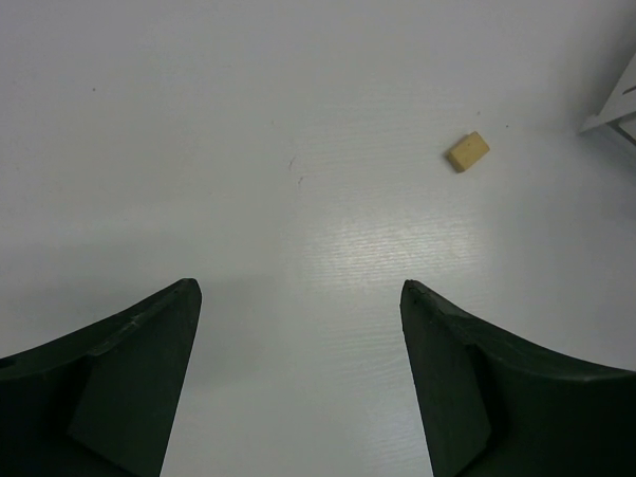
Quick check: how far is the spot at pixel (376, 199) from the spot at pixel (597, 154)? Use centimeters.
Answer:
I'd say 22.5 centimetres.
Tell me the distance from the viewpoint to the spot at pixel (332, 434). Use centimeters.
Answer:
Depth: 34.5 centimetres.
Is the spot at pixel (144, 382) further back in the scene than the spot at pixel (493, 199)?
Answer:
No.
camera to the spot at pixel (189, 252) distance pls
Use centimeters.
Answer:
33.9 centimetres, roughly.
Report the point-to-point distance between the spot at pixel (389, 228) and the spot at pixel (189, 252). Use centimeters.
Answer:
Best guess: 17.1 centimetres.
